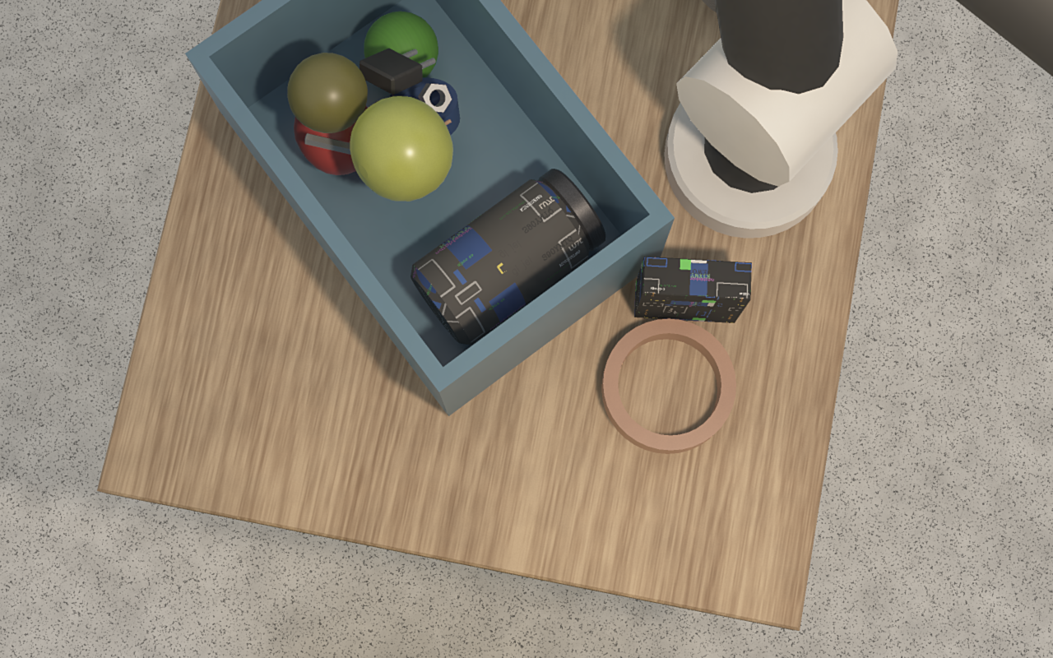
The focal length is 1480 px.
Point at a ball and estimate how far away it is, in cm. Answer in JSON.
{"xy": [327, 93], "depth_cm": 102.9}
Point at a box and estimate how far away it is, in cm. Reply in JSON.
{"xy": [692, 289], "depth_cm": 103.9}
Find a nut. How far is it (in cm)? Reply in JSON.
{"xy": [442, 92], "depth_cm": 106.7}
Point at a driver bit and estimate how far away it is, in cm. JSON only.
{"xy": [327, 143], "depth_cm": 107.6}
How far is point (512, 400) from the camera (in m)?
1.110
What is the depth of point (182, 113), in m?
2.029
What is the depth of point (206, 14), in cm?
205.6
